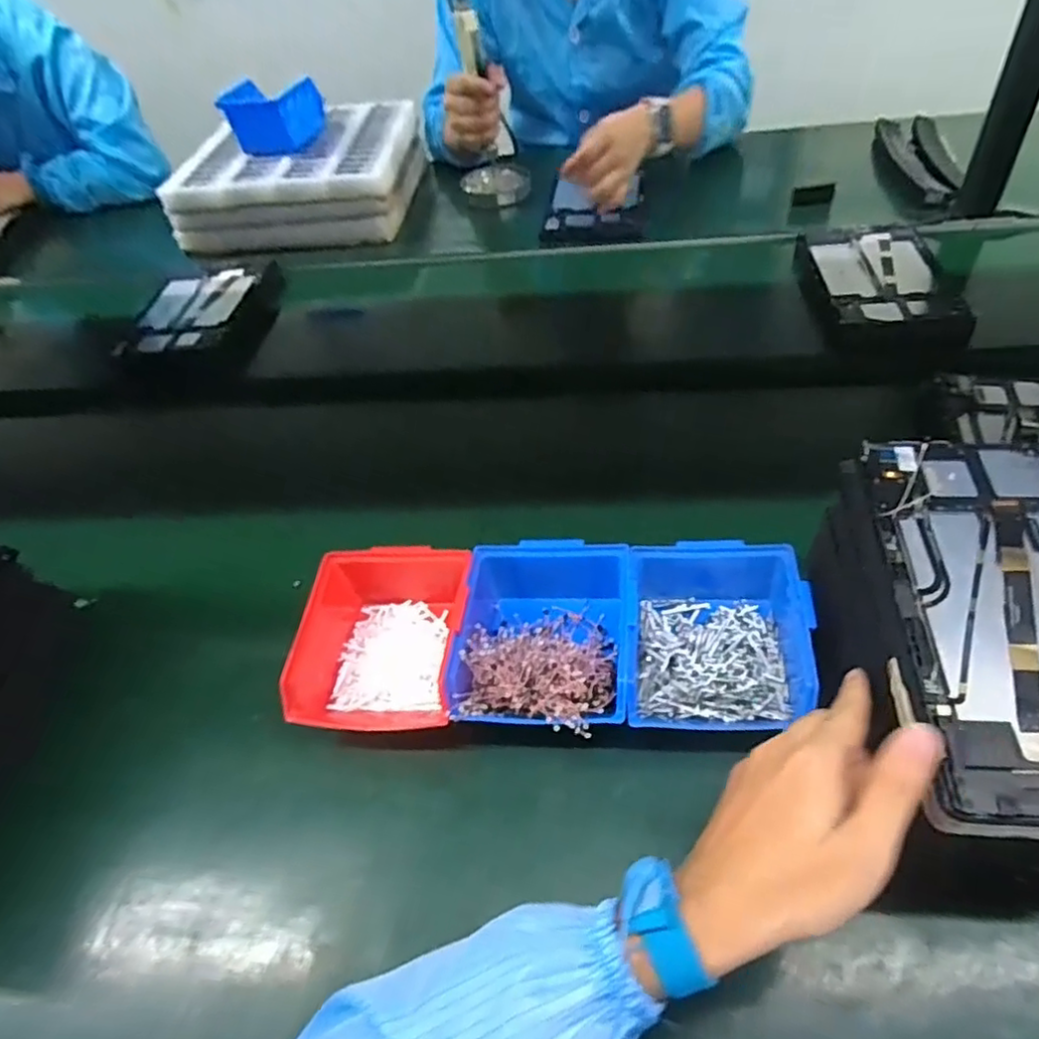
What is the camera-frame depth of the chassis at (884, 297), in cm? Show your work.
Opposite edges: (805, 299), (964, 299)
True size across the line of sight: about 19.9 cm
Size in pixels = 964 - 805 = 159 px
Focal length: about 640 px
Depth = focal length * true size / size in pixels = 640 * 19.9 / 159 = 80.1 cm
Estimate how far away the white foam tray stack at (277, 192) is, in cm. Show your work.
Opposite edges: (157, 194), (425, 168)
True size across the line of sight: about 44.5 cm
Size in pixels = sqrt((425 - 157)^2 + (194 - 168)^2) = 269 px
Depth = focal length * true size / size in pixels = 640 * 44.5 / 269 = 105.9 cm
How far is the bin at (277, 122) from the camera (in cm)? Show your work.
Opposite edges: (217, 107), (325, 107)
True size across the line of sight: about 17.0 cm
Size in pixels = 325 - 217 = 108 px
Depth = focal length * true size / size in pixels = 640 * 17.0 / 108 = 100.7 cm
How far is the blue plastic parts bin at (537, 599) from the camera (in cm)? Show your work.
Opposite edges: (443, 681), (625, 681)
True size across the line of sight: about 13.5 cm
Size in pixels = 625 - 443 = 182 px
Depth = focal length * true size / size in pixels = 640 * 13.5 / 182 = 47.5 cm
